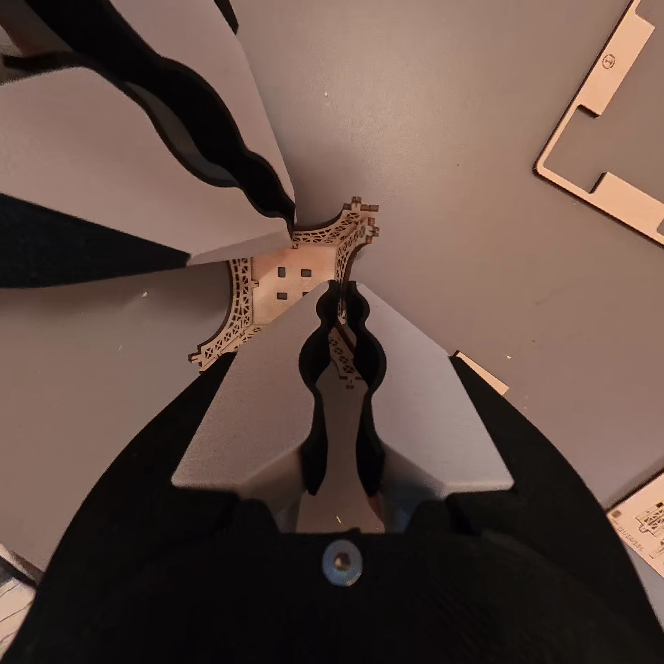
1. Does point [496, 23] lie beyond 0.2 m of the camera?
no
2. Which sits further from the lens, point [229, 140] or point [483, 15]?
point [483, 15]
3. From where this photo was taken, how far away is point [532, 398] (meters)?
0.174 m
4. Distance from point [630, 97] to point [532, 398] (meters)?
0.135 m
